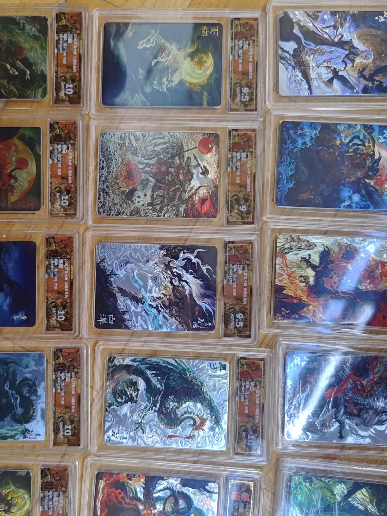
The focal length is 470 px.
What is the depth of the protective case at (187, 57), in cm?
34.5
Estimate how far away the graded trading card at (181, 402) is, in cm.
33.7
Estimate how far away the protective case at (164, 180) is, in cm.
34.3
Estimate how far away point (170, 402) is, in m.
0.334
